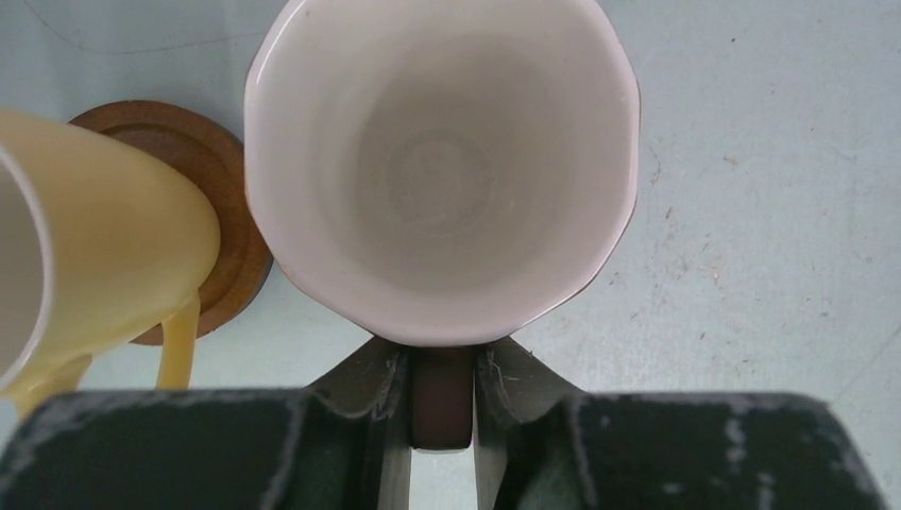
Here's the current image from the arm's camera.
Suppose the image were accidentally flipped top-to-bottom. On which side of centre would the yellow mug at (111, 223) then be, right or left?
Options: right | left
left
In the camera image, if the gripper moves a little to the left, is it moving away from or toward the yellow mug at (111, 223)?
Options: toward | away from
toward
